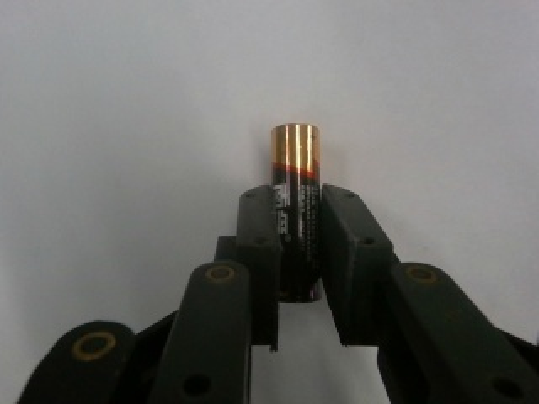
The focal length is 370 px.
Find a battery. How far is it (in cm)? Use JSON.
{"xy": [295, 137], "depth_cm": 8.9}
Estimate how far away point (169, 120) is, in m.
0.127
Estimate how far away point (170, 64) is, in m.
0.131
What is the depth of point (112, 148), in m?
0.127
